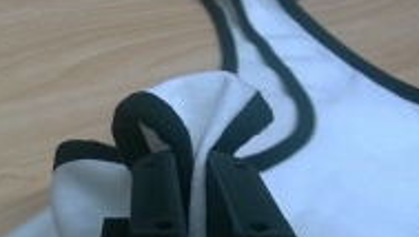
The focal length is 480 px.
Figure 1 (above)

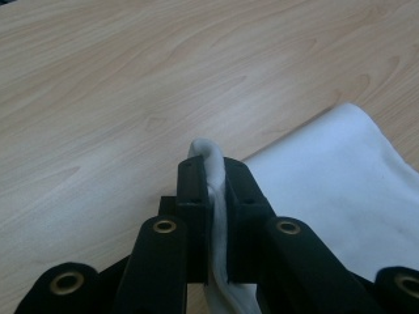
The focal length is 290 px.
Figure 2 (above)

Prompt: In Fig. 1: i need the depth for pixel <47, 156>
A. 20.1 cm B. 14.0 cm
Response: A. 20.1 cm

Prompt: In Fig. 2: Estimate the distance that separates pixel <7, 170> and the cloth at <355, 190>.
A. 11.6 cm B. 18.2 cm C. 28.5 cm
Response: C. 28.5 cm

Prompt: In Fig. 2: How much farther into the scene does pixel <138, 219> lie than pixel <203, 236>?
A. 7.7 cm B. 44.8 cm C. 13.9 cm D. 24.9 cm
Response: C. 13.9 cm

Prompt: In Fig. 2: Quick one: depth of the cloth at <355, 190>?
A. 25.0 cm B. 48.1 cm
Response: A. 25.0 cm

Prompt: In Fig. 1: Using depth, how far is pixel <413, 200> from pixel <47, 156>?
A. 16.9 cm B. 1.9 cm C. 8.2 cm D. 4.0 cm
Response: A. 16.9 cm

